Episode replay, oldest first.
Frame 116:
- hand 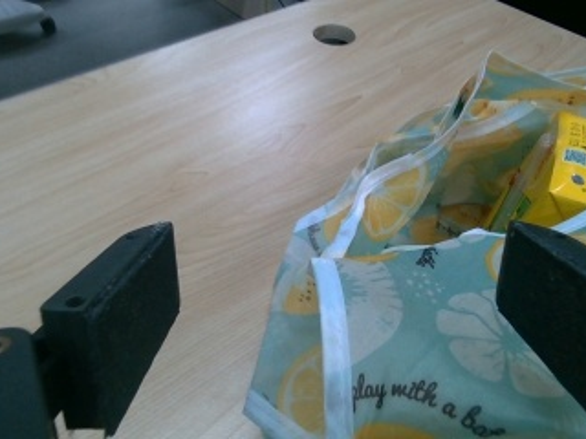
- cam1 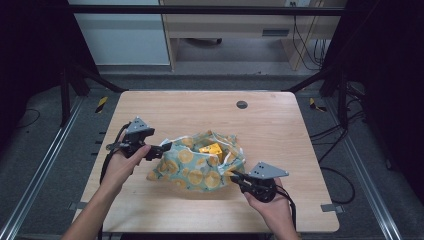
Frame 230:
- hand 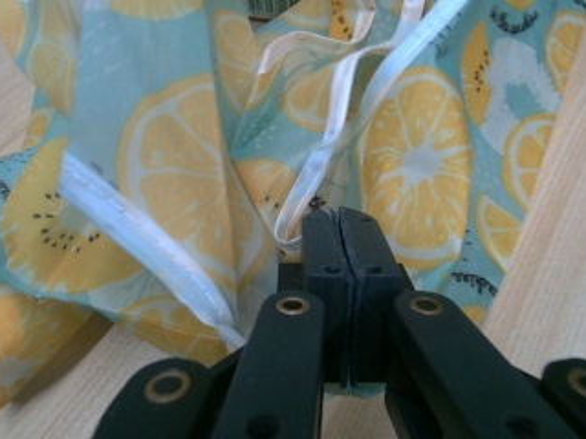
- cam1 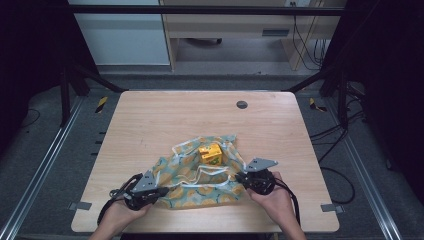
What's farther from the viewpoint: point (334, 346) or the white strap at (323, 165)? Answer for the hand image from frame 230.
The white strap at (323, 165).
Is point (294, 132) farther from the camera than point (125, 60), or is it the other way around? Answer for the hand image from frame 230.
Point (294, 132).
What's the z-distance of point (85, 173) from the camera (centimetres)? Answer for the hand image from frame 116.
Around 30.5 centimeters.
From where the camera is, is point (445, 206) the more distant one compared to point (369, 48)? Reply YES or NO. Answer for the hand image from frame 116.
NO.
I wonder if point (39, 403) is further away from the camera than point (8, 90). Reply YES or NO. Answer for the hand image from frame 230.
NO.
